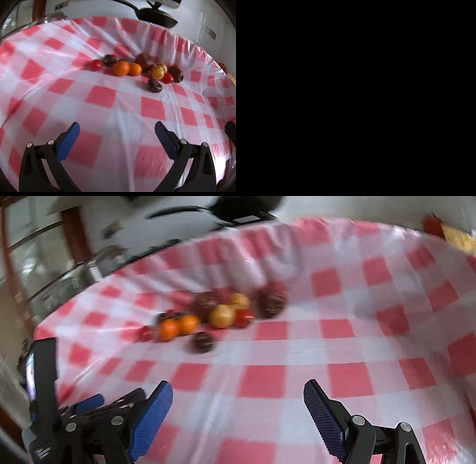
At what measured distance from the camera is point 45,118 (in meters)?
0.129

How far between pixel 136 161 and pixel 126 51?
0.328 meters

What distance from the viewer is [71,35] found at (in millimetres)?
222

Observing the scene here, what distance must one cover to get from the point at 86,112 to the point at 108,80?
0.354 ft

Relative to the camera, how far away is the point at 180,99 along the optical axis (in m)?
0.222

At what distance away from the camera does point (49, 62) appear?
0.176 meters

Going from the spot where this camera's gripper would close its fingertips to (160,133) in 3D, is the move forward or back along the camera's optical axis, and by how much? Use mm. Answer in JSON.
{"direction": "back", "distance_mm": 37}

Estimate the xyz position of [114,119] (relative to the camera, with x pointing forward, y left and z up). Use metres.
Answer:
(0.154, 0.005, -0.038)

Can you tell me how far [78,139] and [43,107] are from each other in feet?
0.360

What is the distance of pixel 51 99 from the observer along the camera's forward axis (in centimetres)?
16.1

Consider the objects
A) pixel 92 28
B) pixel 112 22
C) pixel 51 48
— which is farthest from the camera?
pixel 92 28

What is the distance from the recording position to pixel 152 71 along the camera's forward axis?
0.833ft

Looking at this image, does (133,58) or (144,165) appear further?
(133,58)

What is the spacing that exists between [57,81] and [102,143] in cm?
19.7

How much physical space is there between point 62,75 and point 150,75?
27.4 centimetres

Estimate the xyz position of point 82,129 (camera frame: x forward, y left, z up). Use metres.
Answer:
(0.132, 0.056, -0.052)

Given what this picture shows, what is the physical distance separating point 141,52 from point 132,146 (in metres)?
0.306

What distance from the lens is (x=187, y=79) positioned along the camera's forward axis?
296mm

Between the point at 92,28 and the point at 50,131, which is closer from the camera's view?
the point at 50,131

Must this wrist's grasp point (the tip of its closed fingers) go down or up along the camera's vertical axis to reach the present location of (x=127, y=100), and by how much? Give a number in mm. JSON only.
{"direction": "up", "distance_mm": 29}

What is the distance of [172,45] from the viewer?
0.236 m

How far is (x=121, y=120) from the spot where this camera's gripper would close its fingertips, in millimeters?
26

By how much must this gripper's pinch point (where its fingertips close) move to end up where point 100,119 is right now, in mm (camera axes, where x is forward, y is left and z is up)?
(19, 29, -4)

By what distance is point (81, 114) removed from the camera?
152 mm

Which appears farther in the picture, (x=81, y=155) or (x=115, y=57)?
(x=115, y=57)

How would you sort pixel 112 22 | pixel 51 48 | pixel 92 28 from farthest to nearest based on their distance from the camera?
pixel 92 28 → pixel 112 22 → pixel 51 48

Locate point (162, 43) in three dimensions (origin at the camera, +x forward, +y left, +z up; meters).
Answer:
(0.250, -0.155, 0.187)
